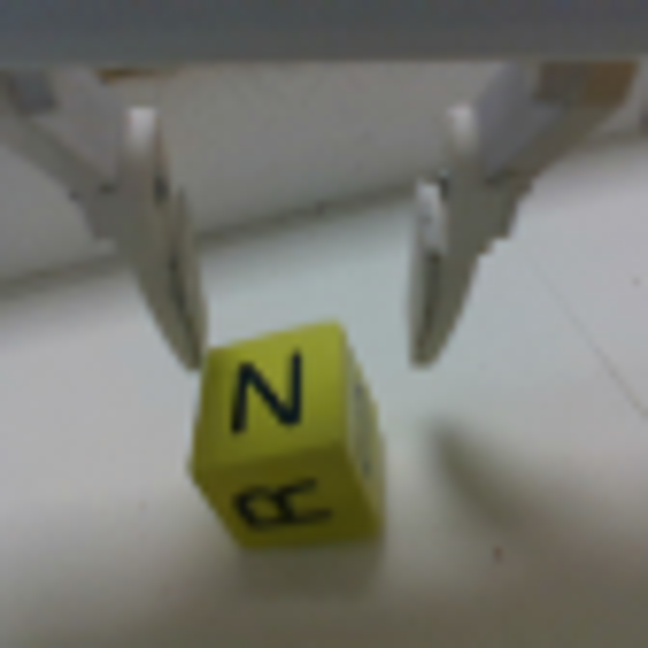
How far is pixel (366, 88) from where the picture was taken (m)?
0.269 meters.
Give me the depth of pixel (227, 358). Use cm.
17.9 centimeters.
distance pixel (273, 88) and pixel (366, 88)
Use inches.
1.2 inches.
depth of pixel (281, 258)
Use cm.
27.4 centimeters.
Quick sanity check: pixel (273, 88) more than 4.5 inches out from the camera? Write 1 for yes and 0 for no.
1
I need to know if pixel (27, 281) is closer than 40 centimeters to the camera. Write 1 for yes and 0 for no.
1
